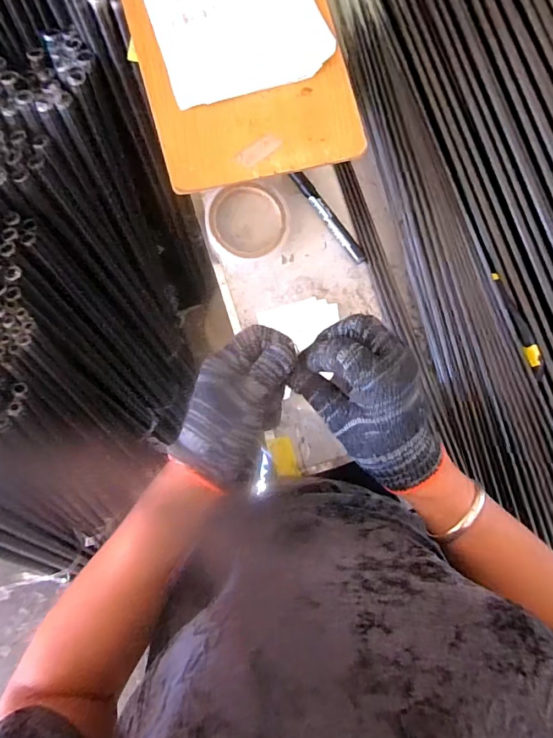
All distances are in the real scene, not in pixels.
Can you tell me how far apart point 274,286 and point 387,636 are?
15.08 inches

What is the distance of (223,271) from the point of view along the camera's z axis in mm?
515

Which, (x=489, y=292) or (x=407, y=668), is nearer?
(x=407, y=668)

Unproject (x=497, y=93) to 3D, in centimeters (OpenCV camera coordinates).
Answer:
(26.3, -32.8, 53.0)

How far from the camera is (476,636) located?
0.743 feet

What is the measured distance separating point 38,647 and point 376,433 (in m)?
0.289

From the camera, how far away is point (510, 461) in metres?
0.510

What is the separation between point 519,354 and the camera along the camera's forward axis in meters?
0.511

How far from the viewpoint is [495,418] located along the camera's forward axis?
514mm

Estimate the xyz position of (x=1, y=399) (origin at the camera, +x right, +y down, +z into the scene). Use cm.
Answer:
(-34.9, 3.8, 54.5)

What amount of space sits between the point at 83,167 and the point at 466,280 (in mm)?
556

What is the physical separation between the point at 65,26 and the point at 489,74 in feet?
1.769

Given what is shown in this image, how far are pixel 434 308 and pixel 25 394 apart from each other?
525 millimetres

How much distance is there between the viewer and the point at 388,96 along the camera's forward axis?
0.516 m

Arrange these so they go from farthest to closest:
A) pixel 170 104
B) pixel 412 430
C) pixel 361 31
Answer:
pixel 361 31
pixel 170 104
pixel 412 430

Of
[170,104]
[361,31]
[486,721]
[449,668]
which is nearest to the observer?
[486,721]

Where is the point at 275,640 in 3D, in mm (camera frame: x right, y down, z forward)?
(-1, 140, 222)

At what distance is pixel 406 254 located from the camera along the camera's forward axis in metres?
0.529

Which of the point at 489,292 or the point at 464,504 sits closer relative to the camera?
the point at 464,504

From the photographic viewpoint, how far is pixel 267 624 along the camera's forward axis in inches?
9.01

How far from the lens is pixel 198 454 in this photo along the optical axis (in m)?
0.310

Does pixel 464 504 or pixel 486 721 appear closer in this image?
pixel 486 721

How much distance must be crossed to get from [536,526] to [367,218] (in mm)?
413
